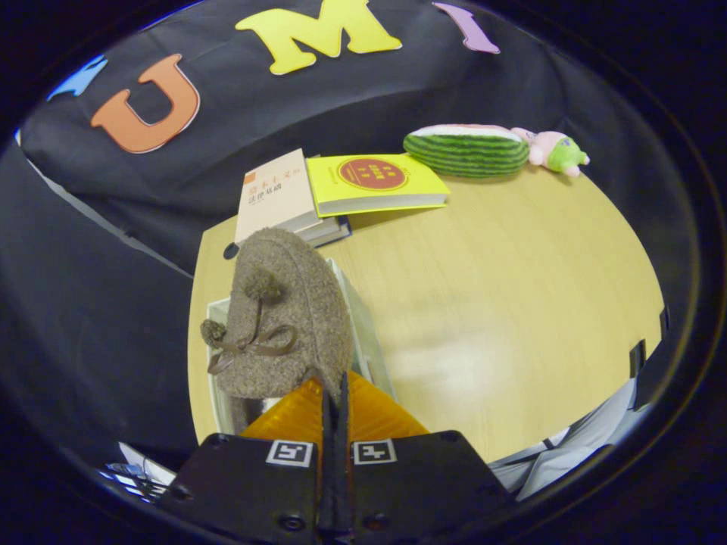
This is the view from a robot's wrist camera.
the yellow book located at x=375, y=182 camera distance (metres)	0.431
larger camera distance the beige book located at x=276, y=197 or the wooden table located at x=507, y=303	beige book
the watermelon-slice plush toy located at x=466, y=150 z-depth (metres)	0.407
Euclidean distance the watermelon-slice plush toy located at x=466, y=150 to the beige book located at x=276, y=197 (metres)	0.401
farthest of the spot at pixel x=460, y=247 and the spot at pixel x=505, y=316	spot at pixel x=460, y=247
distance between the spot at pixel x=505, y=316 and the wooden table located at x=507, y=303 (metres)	0.026
